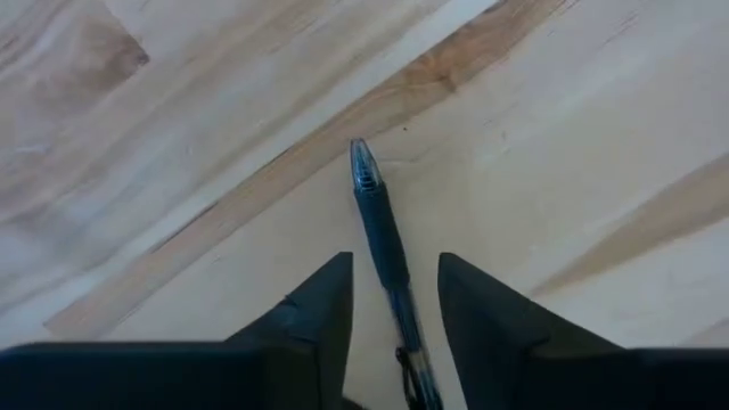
How far would I have to move to get from the point at (x=678, y=239) to the black pen at (x=382, y=228) in a straight line? A rough figure will do. Use a full sentence.

The point at (x=678, y=239) and the black pen at (x=382, y=228) are 0.12 m apart.

How far would I have to move to get from the point at (x=418, y=212) to the point at (x=124, y=309) in a straight line? A rough figure will do. Use a full sentence.

The point at (x=418, y=212) and the point at (x=124, y=309) are 0.11 m apart.

How far would I have to move to get from the point at (x=194, y=63) to the point at (x=514, y=164) in a straight line? A rough figure will do. Use a full sentence.

The point at (x=194, y=63) and the point at (x=514, y=164) are 0.11 m apart.

